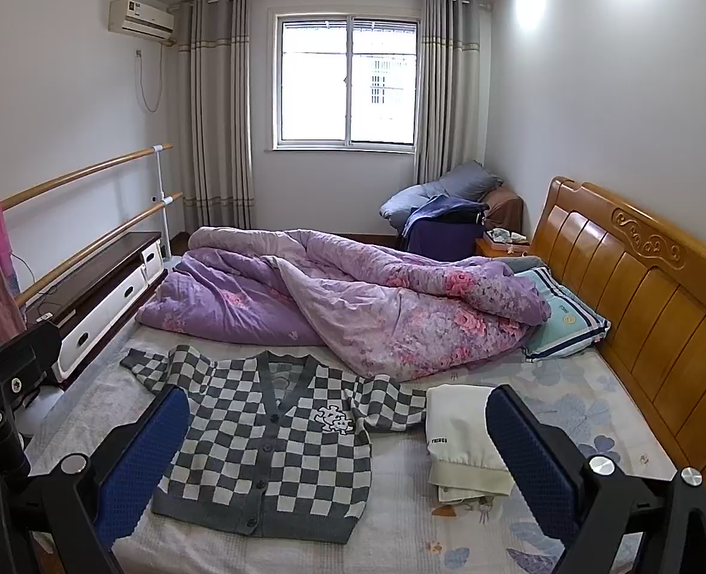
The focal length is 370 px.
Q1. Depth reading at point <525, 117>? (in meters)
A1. 2.35

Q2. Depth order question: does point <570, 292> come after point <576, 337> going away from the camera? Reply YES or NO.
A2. YES.

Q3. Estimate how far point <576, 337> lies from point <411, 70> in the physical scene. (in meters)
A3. 2.96

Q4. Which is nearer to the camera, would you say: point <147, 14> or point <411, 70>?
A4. point <147, 14>

